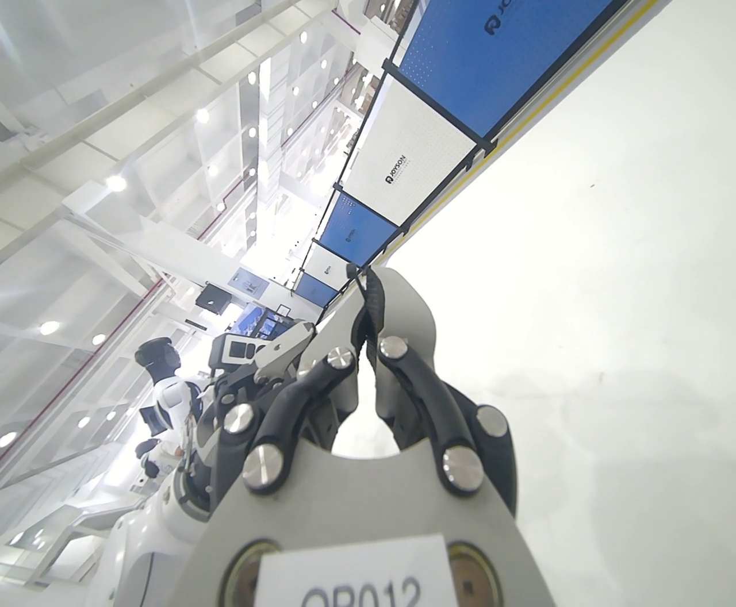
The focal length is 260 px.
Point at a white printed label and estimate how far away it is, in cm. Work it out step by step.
Pixel: (407, 572)
Edges: (259, 570), (450, 570)
Span in pixels = 450 - 259 = 191 px
Physical span ≈ 3.3 cm
Distance from the camera = focal length * physical span / span in pixels = 260 * 3.3 / 191 = 4.5 cm
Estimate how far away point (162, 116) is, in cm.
284.3
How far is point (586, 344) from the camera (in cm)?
17.0
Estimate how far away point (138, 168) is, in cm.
311.2
